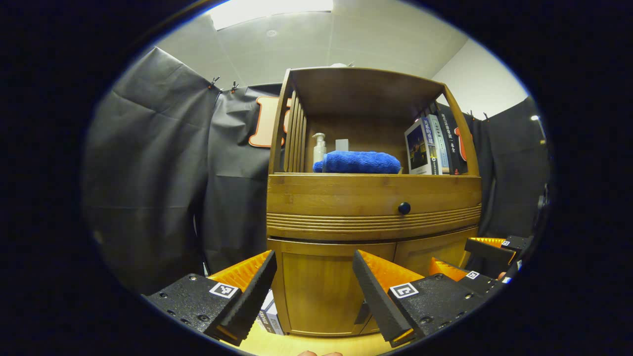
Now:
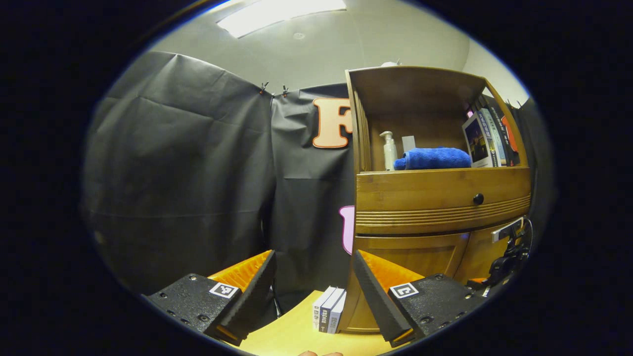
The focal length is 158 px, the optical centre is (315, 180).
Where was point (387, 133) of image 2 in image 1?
[320, 135]
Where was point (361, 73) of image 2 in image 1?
[303, 73]
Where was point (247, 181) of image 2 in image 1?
[179, 177]
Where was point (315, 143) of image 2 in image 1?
[251, 141]
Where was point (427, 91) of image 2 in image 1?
[373, 95]
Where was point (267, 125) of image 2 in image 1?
[207, 121]
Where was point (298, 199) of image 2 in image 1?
[228, 197]
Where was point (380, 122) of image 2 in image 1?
[319, 124]
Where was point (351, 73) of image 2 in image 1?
[292, 72]
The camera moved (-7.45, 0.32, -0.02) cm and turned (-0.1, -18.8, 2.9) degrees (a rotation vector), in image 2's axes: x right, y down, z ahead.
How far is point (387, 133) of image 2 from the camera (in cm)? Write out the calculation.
Match in image 1: (320, 135)
Lens distortion: too large to triangulate
Depth ≈ 50.3 cm
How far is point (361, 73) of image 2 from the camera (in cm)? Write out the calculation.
Match in image 1: (303, 73)
Lens distortion: too large to triangulate
Depth ≈ 39.6 cm
